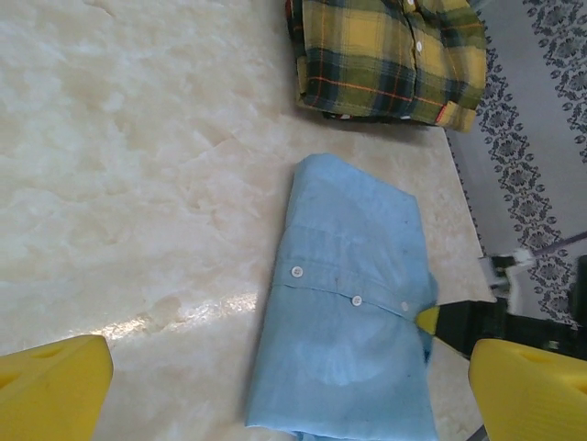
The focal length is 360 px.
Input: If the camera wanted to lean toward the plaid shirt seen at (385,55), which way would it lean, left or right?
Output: right
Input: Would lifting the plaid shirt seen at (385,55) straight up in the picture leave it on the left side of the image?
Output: no
